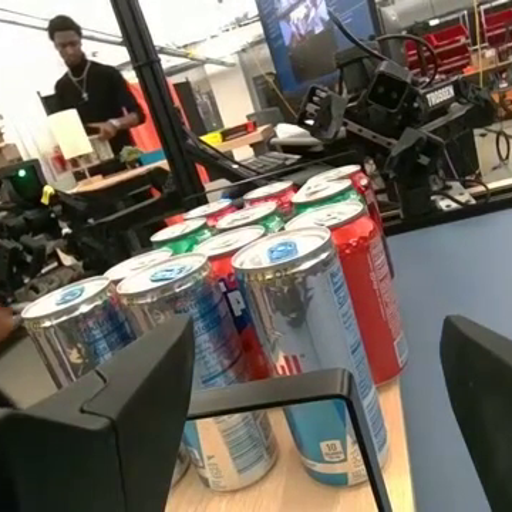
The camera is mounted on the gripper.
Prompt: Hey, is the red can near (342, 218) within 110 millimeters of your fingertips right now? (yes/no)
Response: no

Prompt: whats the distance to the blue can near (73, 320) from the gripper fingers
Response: ~185 millimeters

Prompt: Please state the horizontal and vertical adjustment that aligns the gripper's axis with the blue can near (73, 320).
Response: 122 millimeters to the left / 63 millimeters down

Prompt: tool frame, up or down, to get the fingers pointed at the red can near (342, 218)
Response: down

